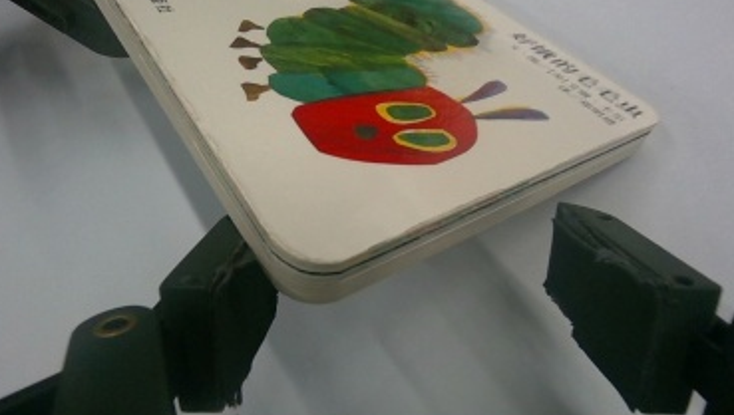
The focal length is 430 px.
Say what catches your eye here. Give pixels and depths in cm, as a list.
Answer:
- book [372,118]: 9.8 cm

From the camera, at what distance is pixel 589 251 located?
0.078 meters

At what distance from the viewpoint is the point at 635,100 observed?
0.432 ft

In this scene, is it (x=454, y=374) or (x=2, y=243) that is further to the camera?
(x=2, y=243)

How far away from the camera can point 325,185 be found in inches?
3.23

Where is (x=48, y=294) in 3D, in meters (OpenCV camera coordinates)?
(-0.116, 0.032, 0.159)

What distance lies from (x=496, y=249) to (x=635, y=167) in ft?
0.170

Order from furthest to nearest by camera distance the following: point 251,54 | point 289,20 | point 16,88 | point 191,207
1. point 16,88
2. point 191,207
3. point 289,20
4. point 251,54

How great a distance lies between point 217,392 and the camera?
68 mm

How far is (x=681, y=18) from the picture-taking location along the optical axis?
0.158m

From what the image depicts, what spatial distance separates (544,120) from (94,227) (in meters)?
0.167

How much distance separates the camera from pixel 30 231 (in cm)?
17.7

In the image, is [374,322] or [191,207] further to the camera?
[191,207]

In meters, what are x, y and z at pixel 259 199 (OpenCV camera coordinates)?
(-0.019, -0.001, 0.077)

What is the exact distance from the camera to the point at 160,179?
6.92 inches

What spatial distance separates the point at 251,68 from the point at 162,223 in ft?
0.288

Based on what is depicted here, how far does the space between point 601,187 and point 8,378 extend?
7.86 inches

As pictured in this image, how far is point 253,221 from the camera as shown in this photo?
7.6 cm
